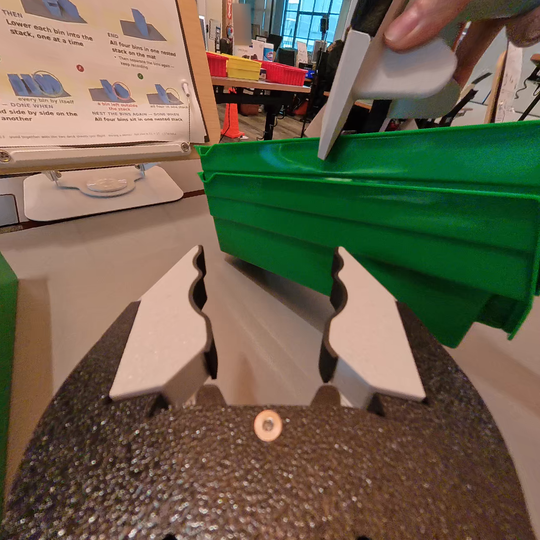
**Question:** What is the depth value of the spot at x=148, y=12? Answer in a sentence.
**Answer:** The depth of the spot at x=148, y=12 is 11.4 in.

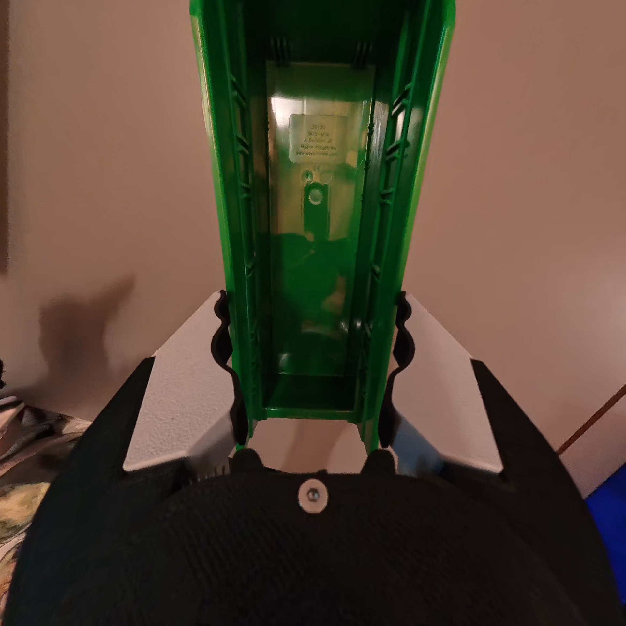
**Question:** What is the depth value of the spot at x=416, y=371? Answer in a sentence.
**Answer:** The depth of the spot at x=416, y=371 is 3.2 in.

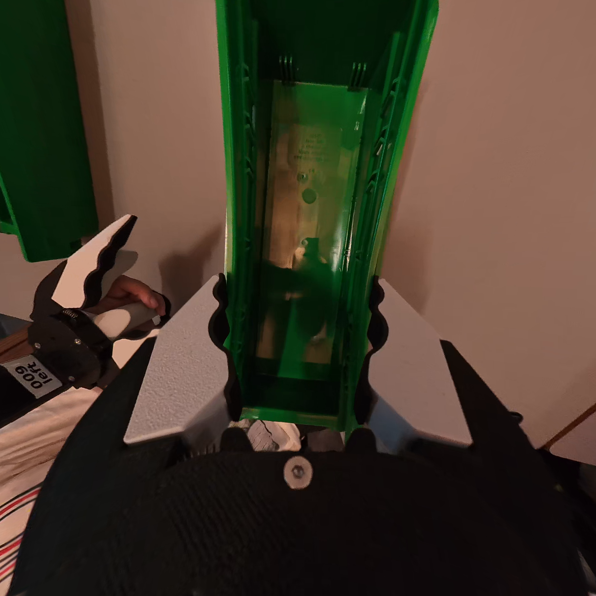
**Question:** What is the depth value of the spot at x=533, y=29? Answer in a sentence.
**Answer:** The depth of the spot at x=533, y=29 is 7.7 in.

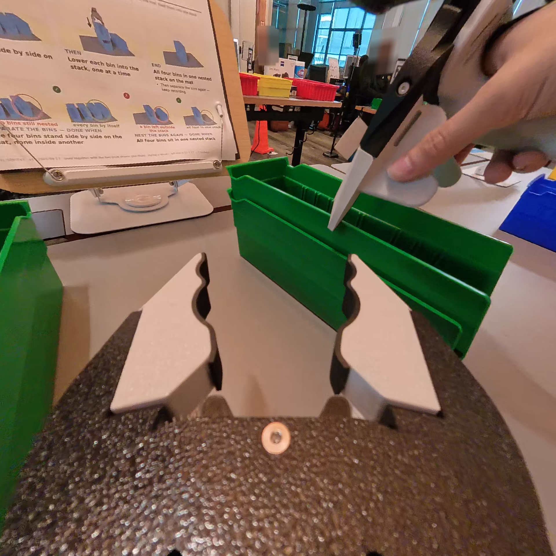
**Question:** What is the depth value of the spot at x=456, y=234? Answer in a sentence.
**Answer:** The depth of the spot at x=456, y=234 is 8.7 in.

